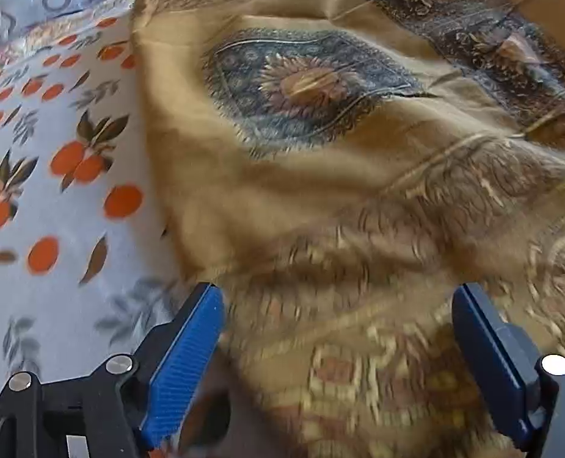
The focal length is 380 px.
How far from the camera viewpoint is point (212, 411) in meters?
0.11

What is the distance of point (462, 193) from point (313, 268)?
2.45 inches

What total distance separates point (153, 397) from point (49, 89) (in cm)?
24.9

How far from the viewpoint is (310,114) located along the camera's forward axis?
166 mm

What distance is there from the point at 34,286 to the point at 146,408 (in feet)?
0.33

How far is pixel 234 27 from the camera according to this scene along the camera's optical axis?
0.20 meters

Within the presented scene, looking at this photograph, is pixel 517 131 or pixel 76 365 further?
pixel 517 131

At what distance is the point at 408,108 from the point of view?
15.0 cm

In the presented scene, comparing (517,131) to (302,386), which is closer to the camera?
(302,386)

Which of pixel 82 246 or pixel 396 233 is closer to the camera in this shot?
pixel 396 233

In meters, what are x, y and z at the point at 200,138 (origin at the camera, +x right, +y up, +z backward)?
(-0.036, 0.038, -0.154)

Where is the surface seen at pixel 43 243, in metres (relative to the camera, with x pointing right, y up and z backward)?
(-0.111, -0.009, -0.147)

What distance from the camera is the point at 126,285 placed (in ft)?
0.43

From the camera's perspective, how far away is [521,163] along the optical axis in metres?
0.13

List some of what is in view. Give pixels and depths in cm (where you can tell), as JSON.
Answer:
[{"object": "orange-print sheet", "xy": [11, 213]}, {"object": "golden-brown patterned cloth", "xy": [408, 152], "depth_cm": 14.0}]

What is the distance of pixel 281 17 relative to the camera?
215mm

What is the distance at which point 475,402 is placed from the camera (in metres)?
0.09
